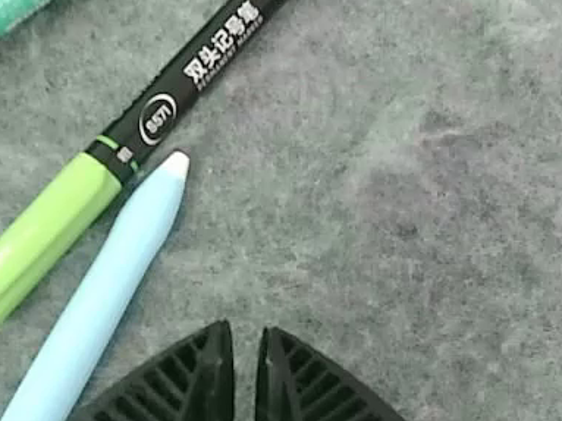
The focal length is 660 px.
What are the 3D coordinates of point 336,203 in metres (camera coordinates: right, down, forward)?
(0.013, -0.002, 0.155)

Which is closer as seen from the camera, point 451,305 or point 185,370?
point 185,370

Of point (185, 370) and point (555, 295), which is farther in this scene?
point (555, 295)

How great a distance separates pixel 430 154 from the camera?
162 millimetres

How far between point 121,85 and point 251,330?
0.208ft

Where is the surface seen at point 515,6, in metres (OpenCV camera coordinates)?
(0.062, -0.053, 0.177)

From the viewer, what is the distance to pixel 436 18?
0.172 metres

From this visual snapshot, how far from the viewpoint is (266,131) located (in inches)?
6.16

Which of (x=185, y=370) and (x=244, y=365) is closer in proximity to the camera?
(x=185, y=370)

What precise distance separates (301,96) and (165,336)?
6.5 centimetres

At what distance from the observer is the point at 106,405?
10.3cm

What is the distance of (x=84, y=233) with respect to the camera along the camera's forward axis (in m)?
0.144

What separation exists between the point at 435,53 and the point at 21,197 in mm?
105

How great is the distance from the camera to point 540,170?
166 millimetres

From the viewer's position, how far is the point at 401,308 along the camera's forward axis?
15.2 cm

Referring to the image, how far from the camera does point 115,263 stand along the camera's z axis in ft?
0.445

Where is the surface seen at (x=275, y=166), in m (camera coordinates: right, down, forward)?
(-0.001, -0.010, 0.155)

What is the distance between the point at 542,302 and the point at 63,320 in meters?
0.109

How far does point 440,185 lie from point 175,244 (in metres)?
0.065

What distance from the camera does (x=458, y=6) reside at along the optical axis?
174 mm

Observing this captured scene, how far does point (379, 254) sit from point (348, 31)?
56mm
